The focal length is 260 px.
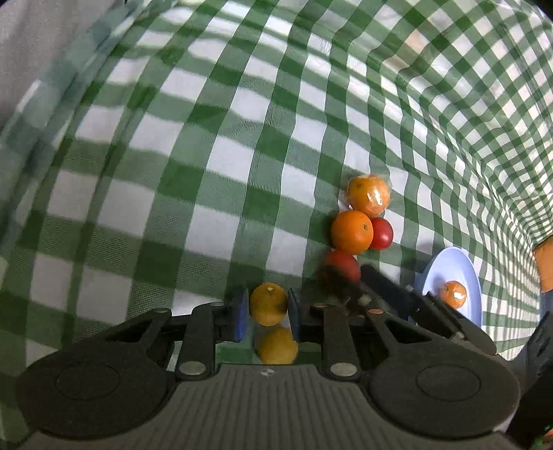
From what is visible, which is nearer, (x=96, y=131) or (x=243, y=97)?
(x=96, y=131)

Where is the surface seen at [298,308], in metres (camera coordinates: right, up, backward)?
(0.012, -0.033, -0.106)

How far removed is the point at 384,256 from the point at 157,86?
0.862 ft

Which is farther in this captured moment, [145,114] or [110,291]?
[145,114]

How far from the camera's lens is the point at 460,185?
1.133ft

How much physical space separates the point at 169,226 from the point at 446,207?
358 mm

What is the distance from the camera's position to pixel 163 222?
6.21 inches

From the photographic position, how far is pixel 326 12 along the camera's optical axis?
0.249 metres

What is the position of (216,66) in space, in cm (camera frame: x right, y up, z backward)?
(-5.0, 15.2, -20.0)

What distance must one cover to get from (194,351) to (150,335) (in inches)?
0.68

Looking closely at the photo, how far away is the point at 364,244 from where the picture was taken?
204 mm

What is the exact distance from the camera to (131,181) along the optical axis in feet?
0.495

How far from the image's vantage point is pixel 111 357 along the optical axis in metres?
0.056

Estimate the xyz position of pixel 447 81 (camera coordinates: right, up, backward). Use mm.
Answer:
(297, 249, -299)

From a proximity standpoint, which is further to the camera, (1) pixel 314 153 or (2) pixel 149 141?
(1) pixel 314 153

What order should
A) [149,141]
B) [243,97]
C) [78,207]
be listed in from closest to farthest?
[78,207], [149,141], [243,97]

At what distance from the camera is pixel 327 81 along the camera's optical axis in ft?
0.860

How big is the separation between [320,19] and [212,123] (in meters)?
0.249

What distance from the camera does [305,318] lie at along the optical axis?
0.320 feet

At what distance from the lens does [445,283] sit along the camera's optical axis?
0.834 feet

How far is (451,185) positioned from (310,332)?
1.226 ft

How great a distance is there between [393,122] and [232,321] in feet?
1.075

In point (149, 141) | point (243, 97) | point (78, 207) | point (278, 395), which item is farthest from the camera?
point (243, 97)
